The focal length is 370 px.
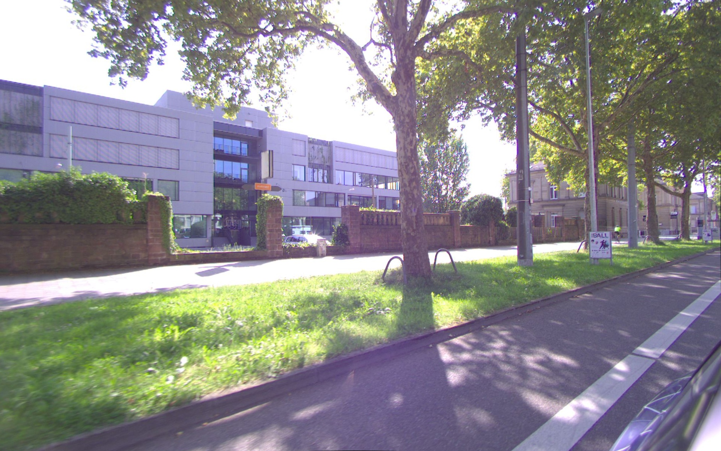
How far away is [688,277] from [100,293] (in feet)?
48.4

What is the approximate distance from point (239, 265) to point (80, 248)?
16.4 feet

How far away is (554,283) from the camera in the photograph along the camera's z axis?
8185 millimetres

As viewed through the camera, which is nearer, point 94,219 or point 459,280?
point 459,280

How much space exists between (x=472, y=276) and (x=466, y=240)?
17753mm

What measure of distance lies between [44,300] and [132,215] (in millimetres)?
6706

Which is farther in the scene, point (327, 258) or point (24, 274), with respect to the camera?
point (327, 258)

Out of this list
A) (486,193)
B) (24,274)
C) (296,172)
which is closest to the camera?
(24,274)

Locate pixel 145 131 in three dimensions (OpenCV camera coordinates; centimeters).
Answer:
(-2487, -1015, 4401)

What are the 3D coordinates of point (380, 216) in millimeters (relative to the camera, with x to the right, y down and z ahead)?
(1426, -260, 21285)

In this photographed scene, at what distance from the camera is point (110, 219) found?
12803 millimetres

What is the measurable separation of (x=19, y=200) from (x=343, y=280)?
33.7 ft

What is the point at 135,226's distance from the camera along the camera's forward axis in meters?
13.2

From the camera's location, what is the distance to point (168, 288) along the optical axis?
28.0 feet

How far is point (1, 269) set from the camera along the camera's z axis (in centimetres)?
1090

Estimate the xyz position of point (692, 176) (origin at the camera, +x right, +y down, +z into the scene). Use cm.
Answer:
(3334, -424, 3689)

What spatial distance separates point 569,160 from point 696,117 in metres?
10.0

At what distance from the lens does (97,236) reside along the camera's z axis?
12.5 m

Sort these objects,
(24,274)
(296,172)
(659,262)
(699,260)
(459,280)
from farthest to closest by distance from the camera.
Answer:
1. (296,172)
2. (699,260)
3. (659,262)
4. (24,274)
5. (459,280)

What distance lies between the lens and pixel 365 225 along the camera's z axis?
20352mm

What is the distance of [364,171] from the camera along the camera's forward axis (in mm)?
66603

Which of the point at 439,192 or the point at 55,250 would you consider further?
the point at 439,192

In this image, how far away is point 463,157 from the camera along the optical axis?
45060 millimetres
